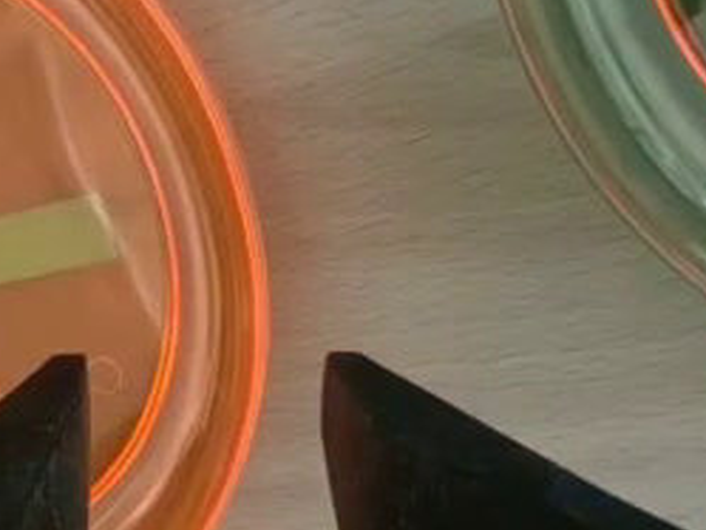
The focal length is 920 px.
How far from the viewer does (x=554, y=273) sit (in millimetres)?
156

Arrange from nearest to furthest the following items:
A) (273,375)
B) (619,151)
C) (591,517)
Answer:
(591,517) < (619,151) < (273,375)

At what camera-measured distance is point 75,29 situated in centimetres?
13.8

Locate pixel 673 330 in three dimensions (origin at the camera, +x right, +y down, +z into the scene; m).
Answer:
(0.047, 0.010, 0.156)

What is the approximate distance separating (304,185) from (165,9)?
0.120ft

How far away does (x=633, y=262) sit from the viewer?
15.4 cm

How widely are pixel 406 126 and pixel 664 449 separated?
0.066 metres

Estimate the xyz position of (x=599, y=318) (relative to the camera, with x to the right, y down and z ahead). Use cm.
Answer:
(3.7, 0.8, 15.7)

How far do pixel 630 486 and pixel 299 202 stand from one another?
71mm

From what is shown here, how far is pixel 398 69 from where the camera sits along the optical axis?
0.146 meters

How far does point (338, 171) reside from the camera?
15.3 centimetres

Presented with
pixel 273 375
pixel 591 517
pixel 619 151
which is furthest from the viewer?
pixel 273 375

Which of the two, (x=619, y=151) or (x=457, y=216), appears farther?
(x=457, y=216)

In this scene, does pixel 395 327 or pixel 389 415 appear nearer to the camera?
pixel 389 415

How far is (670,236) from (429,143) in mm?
40

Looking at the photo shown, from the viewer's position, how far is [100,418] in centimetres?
15.8

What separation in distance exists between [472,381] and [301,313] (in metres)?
0.030

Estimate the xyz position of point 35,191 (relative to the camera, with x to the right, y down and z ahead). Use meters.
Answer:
(-0.053, -0.012, 0.148)

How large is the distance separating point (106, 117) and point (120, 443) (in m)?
0.058

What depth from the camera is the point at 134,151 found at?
0.144 metres

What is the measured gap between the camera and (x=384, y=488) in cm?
9.0

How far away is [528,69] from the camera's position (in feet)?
0.407

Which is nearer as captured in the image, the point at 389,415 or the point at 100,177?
the point at 389,415
